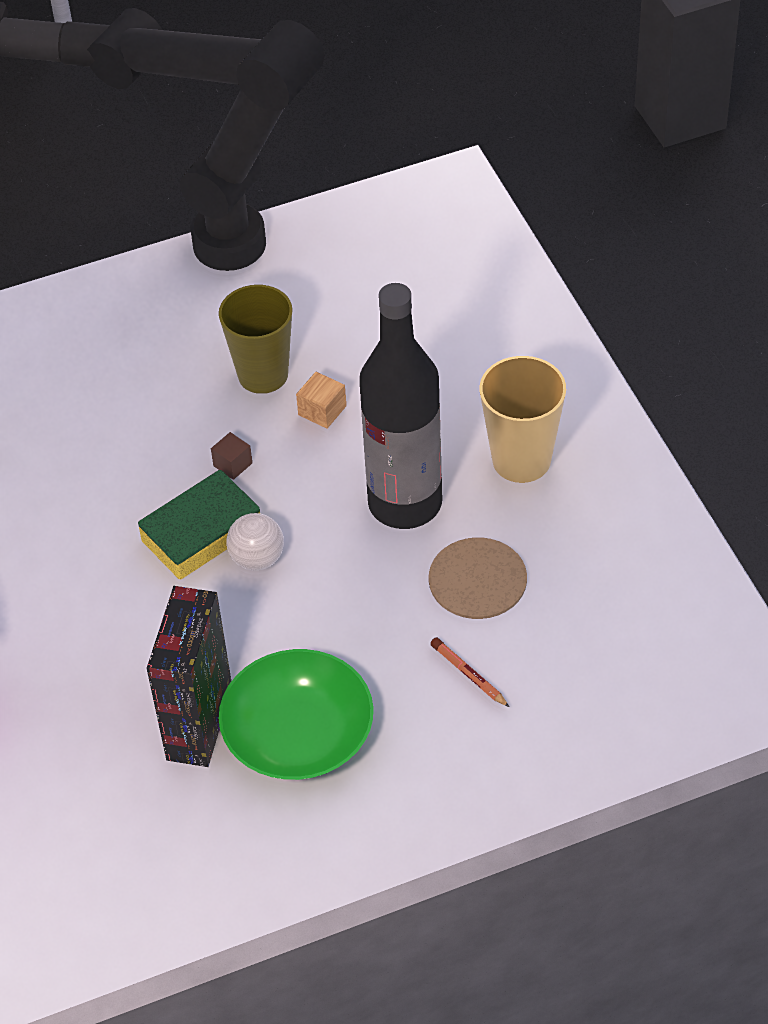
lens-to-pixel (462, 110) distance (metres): 3.6
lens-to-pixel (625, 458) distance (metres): 2.3
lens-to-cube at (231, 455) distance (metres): 2.3
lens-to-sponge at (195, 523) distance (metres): 2.2
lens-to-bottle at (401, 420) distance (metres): 2.1
